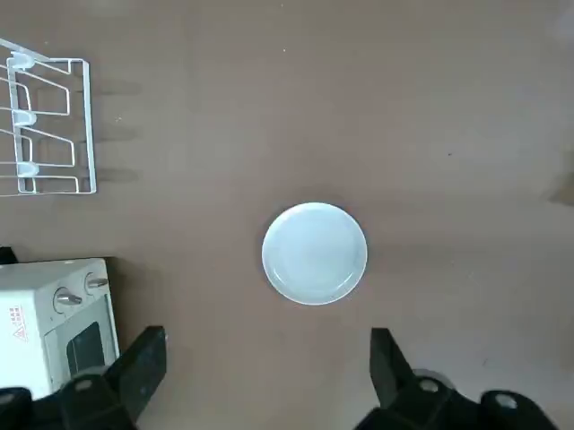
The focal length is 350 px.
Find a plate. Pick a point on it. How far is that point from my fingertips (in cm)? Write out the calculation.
Where the fingertips would meet: at (270, 332), depth ≈ 15.6 cm
Plate: at (314, 253), depth ≈ 62.2 cm
Ahead = object depth − fingertip depth = 62.2 − 15.6 = 46.6 cm
Right of the fingertips ≈ 5.4 cm
Down from the fingertips ≈ 0.8 cm
Distance = √(ahead² + right² + down²) = √(46.6² + 5.4² + 0.8²) = 46.9 cm
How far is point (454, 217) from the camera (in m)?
0.61
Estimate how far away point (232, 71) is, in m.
0.59
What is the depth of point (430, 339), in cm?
64.7
